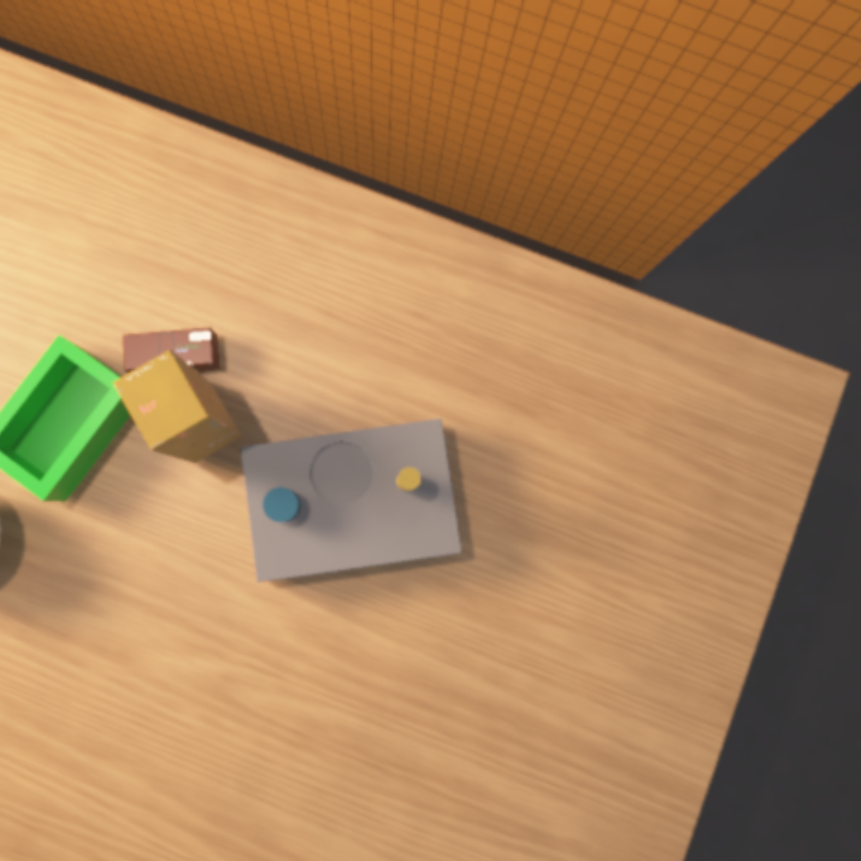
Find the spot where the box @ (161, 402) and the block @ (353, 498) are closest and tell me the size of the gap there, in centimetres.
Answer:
1.0
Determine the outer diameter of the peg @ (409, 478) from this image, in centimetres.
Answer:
1.2
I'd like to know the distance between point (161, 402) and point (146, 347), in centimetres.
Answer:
9.0
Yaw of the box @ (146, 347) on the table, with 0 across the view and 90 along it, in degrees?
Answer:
5
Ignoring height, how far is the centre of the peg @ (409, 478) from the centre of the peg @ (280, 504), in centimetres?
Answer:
7.3
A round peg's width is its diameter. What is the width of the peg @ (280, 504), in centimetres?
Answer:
2.0
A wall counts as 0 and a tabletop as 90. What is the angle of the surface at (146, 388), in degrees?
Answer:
90
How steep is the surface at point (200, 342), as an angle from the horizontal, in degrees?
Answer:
1
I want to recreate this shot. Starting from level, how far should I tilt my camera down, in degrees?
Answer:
82
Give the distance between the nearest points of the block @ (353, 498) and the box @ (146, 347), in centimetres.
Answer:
5.5
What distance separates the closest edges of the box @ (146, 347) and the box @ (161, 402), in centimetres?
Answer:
0.7
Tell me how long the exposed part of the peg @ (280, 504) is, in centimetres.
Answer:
1.9
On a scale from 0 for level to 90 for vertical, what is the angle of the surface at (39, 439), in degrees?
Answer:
0
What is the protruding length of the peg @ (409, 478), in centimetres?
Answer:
3.5
